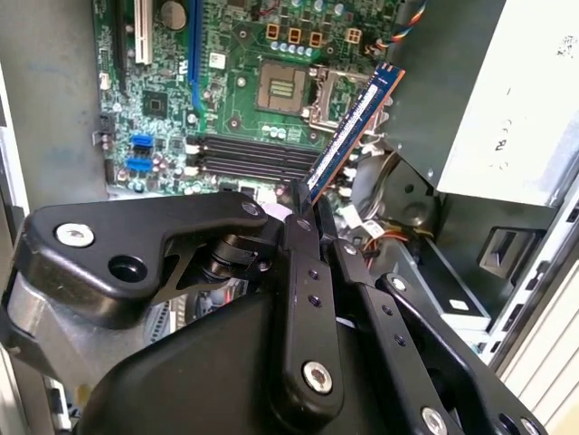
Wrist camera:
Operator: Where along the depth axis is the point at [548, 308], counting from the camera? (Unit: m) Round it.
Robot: 0.25 m
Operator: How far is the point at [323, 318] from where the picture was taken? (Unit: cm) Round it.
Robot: 8 cm
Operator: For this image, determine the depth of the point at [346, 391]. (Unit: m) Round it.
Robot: 0.07 m
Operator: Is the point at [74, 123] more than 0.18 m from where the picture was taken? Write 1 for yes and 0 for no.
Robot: 1
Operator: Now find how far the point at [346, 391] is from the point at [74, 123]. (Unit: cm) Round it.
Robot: 30 cm
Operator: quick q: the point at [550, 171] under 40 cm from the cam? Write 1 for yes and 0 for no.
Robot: 1
